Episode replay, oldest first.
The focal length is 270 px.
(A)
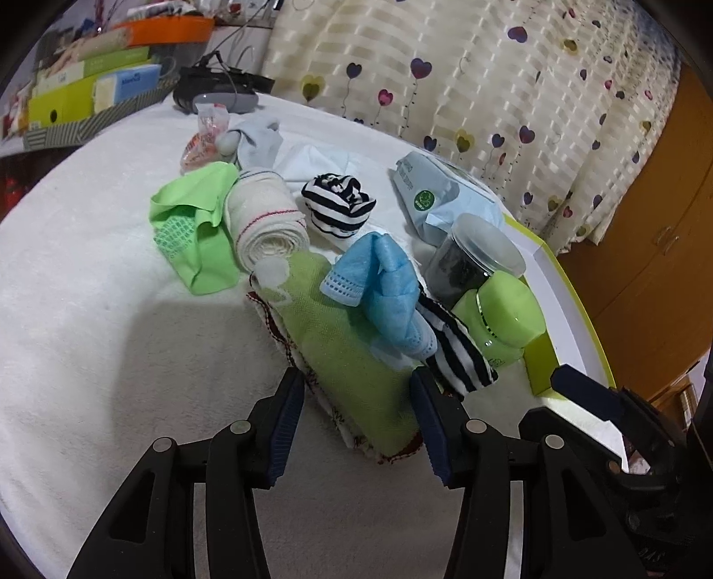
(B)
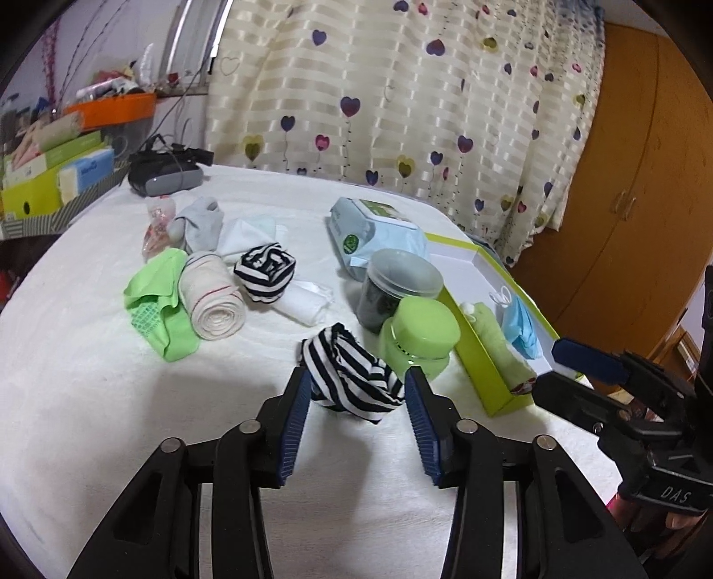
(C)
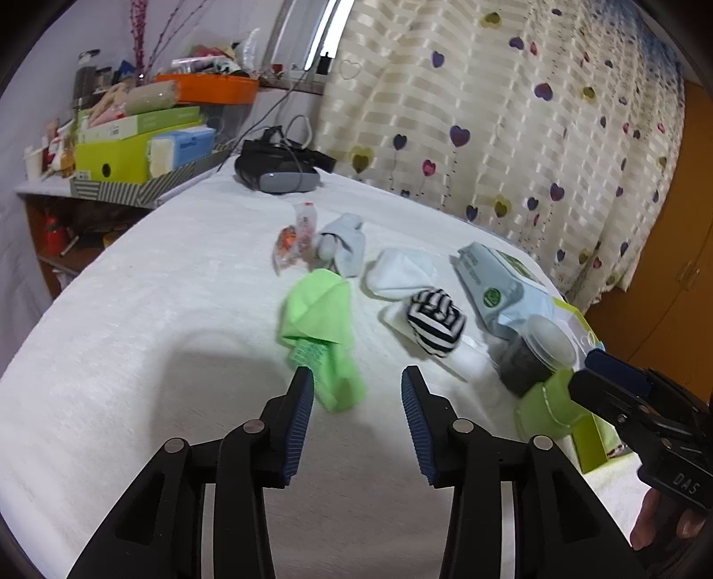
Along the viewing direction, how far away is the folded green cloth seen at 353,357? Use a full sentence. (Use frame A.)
From the look of it, the folded green cloth seen at 353,357 is 4.2 inches from the camera.

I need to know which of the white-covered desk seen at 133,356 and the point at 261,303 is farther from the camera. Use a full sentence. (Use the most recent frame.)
Comparing how far the white-covered desk seen at 133,356 and the point at 261,303 are from the camera, the farther is the point at 261,303.

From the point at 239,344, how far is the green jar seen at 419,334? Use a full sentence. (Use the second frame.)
Measured point to point, the point at 239,344 and the green jar seen at 419,334 are 5.3 inches apart.

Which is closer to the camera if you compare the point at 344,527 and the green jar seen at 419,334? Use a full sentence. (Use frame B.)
Looking at the point at 344,527 and the green jar seen at 419,334, the camera sits closer to the point at 344,527.

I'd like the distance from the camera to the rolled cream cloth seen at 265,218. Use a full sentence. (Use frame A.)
Measured from the camera, the rolled cream cloth seen at 265,218 is 5.3 inches away.

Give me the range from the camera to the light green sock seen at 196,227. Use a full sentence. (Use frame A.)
The camera is separated from the light green sock seen at 196,227 by 5.2 inches.

